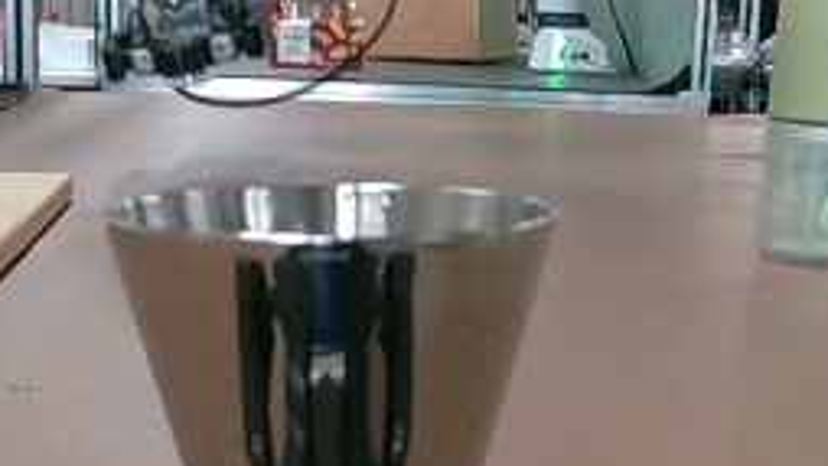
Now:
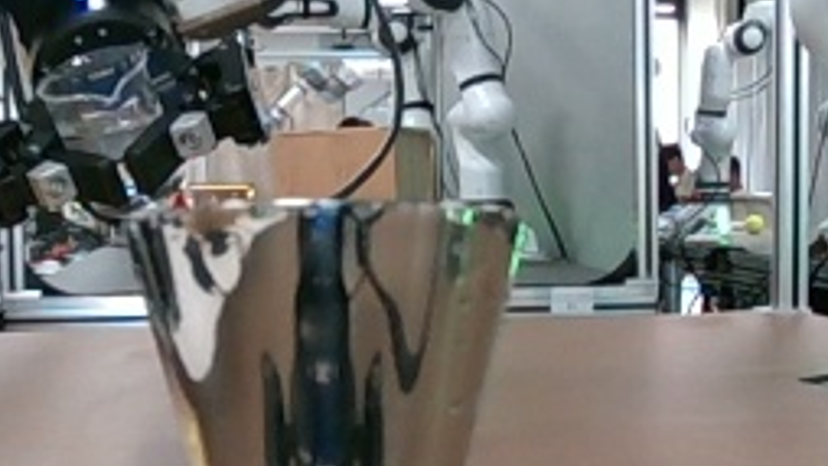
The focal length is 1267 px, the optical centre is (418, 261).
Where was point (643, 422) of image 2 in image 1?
[608, 173]
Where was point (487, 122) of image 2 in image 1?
out of view
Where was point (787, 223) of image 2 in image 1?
hidden
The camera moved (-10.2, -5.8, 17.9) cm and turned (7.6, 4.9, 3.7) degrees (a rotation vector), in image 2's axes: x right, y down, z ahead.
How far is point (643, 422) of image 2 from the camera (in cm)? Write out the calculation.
Same point in image 1: (608, 173)
Lens distortion: small
Without the rotation = (608, 173) rotated by (-7.6, -4.9, -3.7) degrees = (498, 333)
Disparity in x = 498 − 643 = -145 px
Pixels from centre = 498 − 418 = 80 px
Depth = (focal length × move right − pixels from centre × move ahead) ÷ disparity = (1267 × (-10.2) − 80 × 17.9) ÷ (-145) = (-12923.4 − 1432) ÷ (-145) = -14355.4 ÷ (-145) = 99.0 cm
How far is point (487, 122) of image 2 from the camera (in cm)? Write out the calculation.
Same point in image 1: out of view, so can't triangulate
Depth by eye ≈ 301.4 cm
